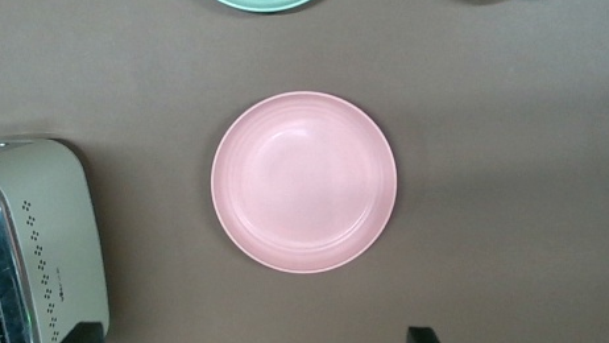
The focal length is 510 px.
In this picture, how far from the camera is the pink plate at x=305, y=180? Approximately 565 millimetres.
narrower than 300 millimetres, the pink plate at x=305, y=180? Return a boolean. True
